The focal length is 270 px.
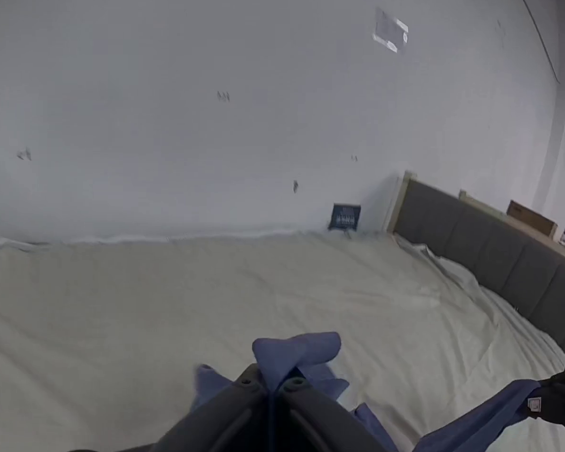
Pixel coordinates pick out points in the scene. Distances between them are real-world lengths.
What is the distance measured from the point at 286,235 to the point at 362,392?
0.670 m

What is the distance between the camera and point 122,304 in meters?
0.472

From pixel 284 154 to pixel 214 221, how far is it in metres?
0.359

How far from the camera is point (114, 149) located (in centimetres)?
70.3

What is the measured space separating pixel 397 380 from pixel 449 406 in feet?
0.425

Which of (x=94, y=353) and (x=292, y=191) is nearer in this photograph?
(x=94, y=353)

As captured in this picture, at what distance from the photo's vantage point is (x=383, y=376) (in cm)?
43.9

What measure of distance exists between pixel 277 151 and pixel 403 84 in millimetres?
735

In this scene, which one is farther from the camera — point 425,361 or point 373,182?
point 373,182

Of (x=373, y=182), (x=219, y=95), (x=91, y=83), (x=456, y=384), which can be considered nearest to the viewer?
(x=456, y=384)

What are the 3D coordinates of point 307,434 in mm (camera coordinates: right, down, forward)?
(8, 59, 61)

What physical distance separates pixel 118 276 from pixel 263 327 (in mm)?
364

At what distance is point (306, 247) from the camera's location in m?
0.926

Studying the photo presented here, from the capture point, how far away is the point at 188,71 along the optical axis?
2.360 feet

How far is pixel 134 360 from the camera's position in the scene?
357 millimetres

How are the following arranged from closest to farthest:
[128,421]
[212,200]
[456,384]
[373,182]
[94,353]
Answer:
[128,421] → [94,353] → [456,384] → [212,200] → [373,182]

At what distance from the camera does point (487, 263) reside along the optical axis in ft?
2.776

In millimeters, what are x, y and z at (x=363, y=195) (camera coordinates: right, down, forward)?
(388, -151, 1260)

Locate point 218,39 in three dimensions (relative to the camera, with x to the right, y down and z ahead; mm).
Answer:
(-196, -598, 716)

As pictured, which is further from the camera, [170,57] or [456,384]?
[170,57]

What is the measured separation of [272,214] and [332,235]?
262 mm

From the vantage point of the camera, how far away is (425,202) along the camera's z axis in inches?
44.80

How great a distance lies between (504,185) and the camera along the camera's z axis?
2.166 metres
